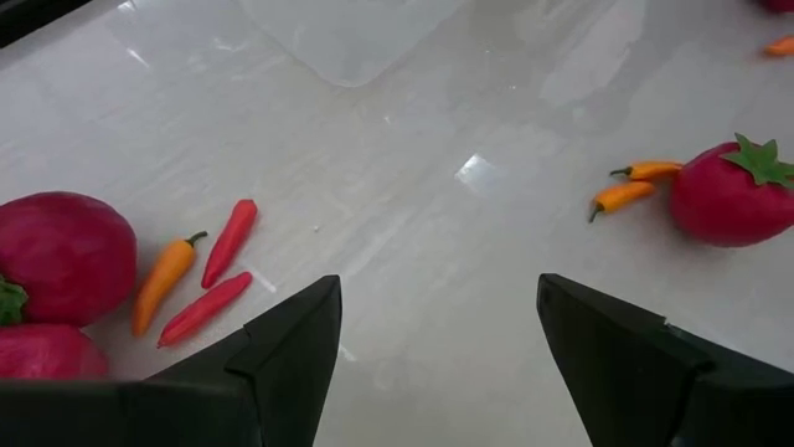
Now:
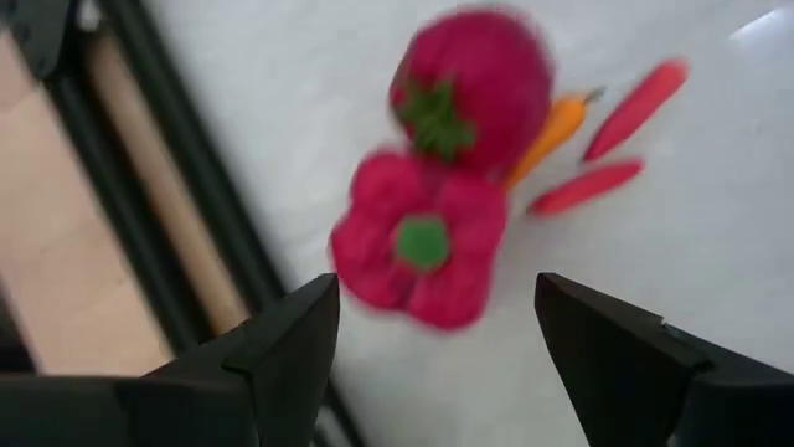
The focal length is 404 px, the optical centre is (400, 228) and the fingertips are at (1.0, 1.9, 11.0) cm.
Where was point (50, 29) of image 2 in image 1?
out of view
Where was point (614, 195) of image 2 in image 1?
[238, 303]
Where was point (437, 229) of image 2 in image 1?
out of view
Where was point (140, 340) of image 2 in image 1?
out of view
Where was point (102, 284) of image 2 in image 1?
out of view
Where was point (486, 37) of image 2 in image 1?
[25, 211]
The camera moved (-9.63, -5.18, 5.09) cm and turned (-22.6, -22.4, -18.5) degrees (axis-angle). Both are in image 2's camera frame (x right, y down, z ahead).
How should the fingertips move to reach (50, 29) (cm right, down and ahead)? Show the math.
Match in image 1: out of view, so can't triangulate
Depth ~ 21.5 cm
Right of the camera ~ -18.9 cm
Down from the camera ~ -10.7 cm
Offset = (right, down, depth) - fingertips = (-18.9, -10.7, 21.5) - (1.0, 1.9, 11.0) = (-19.9, -12.6, 10.5) cm
Between the fingers? no
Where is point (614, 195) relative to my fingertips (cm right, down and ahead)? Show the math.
Match in image 1: (238, 303)
Lens distortion: small
With the camera's turn undone = (238, 303) rotated by (22.6, 22.4, 18.5) degrees = (413, 115)
Disparity in x = 413 - 614 = -201 px
Pixels from centre = 413 - 400 = 13 px
Depth = (focal length * move right - pixels from centre * move ahead) / disparity = (404 * (-9.63) - 13 * 5.09) / (-201) = (-3890.52 - 66.17) / (-201) = -3956.69 / (-201) = 19.7 cm
Right of the camera ~ 10.6 cm
Down from the camera ~ -1.6 cm
Offset = (right, down, depth) - fingertips = (10.6, -1.6, 19.7) - (1.0, 1.9, 11.0) = (9.6, -3.5, 8.7) cm
Between the fingers? no
